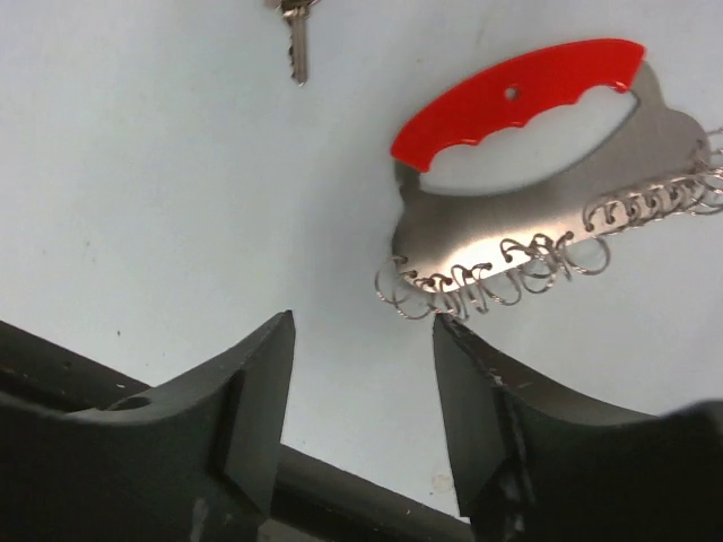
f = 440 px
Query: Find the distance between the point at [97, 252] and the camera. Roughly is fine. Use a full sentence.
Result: Relative to the camera, the point at [97, 252] sits at a depth of 216 millimetres.
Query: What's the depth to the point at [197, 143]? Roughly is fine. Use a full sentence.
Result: Judging by eye, the point at [197, 143] is 205 millimetres from the camera.
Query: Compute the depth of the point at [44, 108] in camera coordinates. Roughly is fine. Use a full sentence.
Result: The point at [44, 108] sits 204 millimetres from the camera.
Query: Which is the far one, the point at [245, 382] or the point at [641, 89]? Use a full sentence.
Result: Between the point at [245, 382] and the point at [641, 89], the one lying at greater depth is the point at [641, 89].
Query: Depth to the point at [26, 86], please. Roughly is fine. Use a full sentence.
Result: Along the camera's viewing axis, the point at [26, 86] is 202 millimetres out.
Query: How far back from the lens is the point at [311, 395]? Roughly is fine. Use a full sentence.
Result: Judging by eye, the point at [311, 395] is 228 millimetres from the camera.
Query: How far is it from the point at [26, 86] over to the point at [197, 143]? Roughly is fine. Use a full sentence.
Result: distance from the point at [26, 86] to the point at [197, 143] is roughly 82 millimetres
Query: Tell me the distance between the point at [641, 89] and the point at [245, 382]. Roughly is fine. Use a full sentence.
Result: The straight-line distance between the point at [641, 89] and the point at [245, 382] is 207 millimetres.
